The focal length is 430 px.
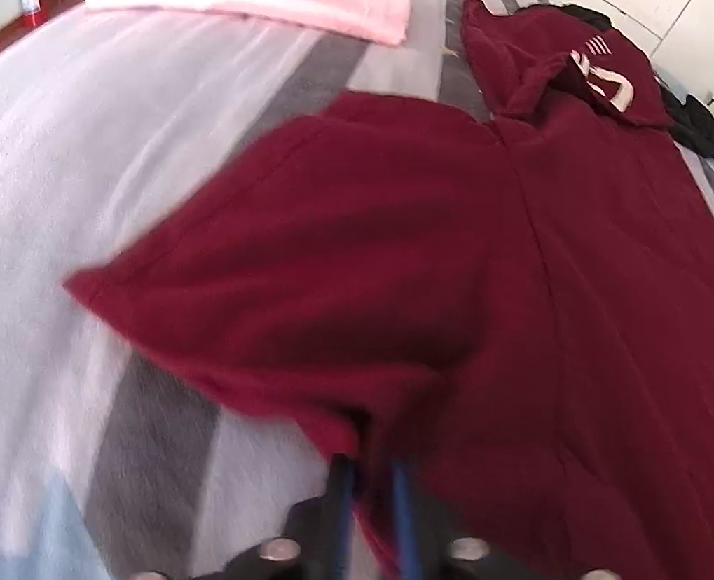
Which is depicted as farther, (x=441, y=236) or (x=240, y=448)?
(x=441, y=236)

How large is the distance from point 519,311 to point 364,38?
0.29 meters

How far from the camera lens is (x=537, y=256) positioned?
197 mm

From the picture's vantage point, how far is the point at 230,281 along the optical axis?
0.15 meters

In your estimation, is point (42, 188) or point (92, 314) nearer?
point (92, 314)

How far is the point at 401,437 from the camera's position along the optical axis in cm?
13.8

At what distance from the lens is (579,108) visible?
329 mm

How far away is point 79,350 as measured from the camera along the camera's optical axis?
140 millimetres

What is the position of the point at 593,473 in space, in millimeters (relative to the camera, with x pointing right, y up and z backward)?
(97, -72, -146)

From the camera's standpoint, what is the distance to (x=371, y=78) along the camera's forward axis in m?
0.29

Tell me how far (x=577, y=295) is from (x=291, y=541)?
172 mm

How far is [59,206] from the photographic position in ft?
0.57

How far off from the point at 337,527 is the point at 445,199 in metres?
0.15

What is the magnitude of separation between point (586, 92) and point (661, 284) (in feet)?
0.76

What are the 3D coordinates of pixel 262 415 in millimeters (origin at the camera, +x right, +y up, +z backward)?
(-32, -41, -138)

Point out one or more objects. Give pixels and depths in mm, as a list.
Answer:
- black garment [699,127]: 497 mm
- dark red T-shirt [525,284]: 185 mm

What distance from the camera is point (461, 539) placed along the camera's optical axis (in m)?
0.08

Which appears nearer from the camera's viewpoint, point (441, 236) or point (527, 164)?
point (441, 236)
